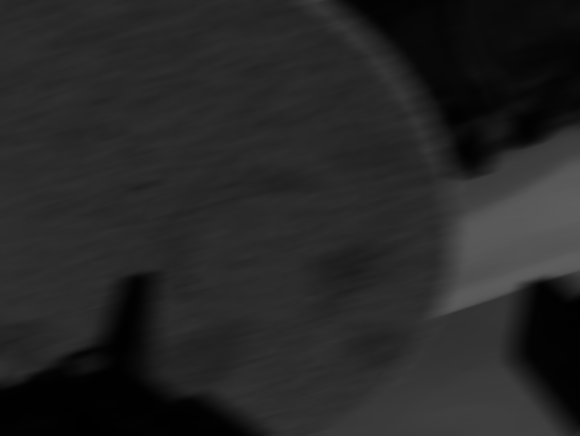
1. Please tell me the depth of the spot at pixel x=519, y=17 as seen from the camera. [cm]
~30 cm.
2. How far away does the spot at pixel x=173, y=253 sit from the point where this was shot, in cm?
~22 cm.
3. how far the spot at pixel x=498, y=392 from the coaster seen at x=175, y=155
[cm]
~24 cm.
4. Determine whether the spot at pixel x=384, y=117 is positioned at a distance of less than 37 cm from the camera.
Yes.
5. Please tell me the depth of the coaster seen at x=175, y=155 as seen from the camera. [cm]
~20 cm.
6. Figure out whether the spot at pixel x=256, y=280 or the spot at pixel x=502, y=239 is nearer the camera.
The spot at pixel x=256, y=280.
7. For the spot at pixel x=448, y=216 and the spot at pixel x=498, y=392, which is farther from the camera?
The spot at pixel x=498, y=392.
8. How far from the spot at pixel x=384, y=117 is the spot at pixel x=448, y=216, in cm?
~4 cm.
